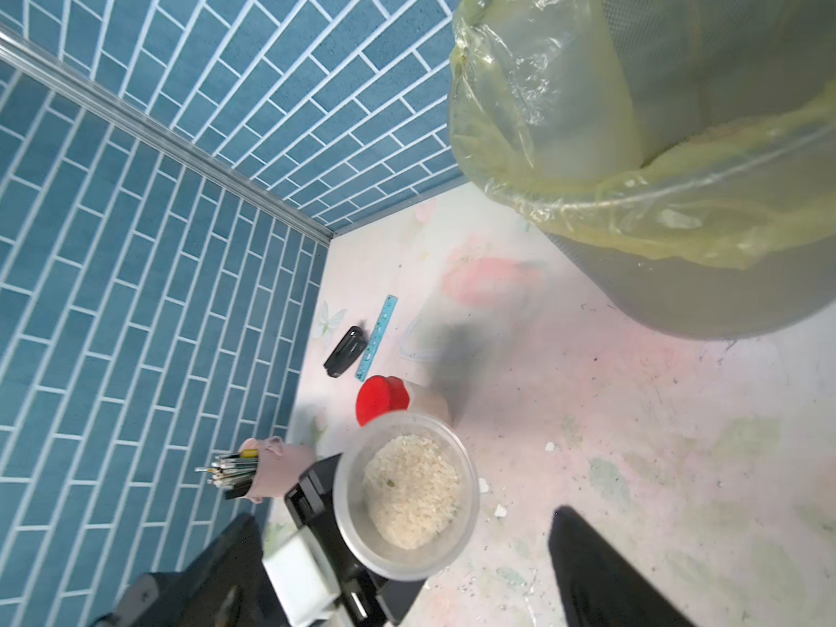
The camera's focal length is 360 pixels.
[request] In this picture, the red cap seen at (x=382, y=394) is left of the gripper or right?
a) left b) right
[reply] a) left
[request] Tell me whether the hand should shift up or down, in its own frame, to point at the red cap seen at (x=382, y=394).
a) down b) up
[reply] a) down
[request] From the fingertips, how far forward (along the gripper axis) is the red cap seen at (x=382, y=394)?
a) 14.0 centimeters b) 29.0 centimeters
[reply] b) 29.0 centimeters
